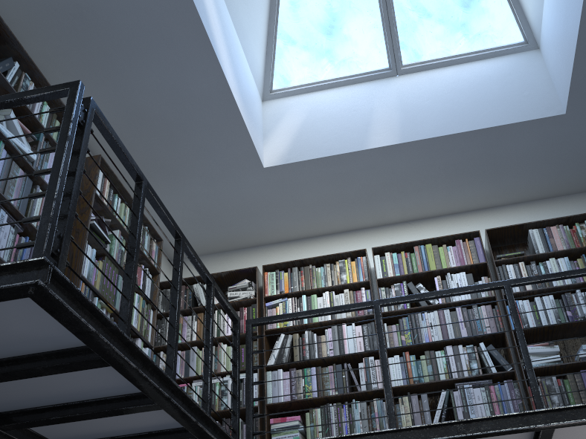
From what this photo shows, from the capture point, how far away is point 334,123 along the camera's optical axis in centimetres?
505

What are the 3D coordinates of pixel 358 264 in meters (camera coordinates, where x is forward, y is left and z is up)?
(5.22, -0.52, -0.35)

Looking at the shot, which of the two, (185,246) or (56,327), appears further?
(185,246)

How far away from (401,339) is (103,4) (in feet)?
9.82

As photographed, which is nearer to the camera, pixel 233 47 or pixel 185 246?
pixel 185 246

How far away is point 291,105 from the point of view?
5.26 metres

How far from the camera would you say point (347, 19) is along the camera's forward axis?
16.5ft

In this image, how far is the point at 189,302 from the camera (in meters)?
5.36

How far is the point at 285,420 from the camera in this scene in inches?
183

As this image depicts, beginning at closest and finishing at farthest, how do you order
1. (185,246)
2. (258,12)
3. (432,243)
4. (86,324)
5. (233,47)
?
1. (86,324)
2. (185,246)
3. (233,47)
4. (258,12)
5. (432,243)

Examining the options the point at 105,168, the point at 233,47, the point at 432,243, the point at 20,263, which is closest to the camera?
the point at 20,263

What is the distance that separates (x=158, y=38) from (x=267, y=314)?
2.28 m

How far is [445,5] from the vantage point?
16.2ft

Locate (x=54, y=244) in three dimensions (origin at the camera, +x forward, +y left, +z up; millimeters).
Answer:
(2252, 799, -81)

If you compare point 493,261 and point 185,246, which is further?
point 493,261

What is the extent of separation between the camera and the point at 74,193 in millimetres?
2424

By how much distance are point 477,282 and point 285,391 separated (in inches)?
64.0

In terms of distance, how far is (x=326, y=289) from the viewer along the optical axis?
203 inches

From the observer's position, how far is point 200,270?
12.4ft

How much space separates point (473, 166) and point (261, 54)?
187 cm

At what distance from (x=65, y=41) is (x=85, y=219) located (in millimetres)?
1058

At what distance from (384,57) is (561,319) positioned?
2.38 metres

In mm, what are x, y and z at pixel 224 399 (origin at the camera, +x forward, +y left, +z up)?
(4828, 494, -1297)
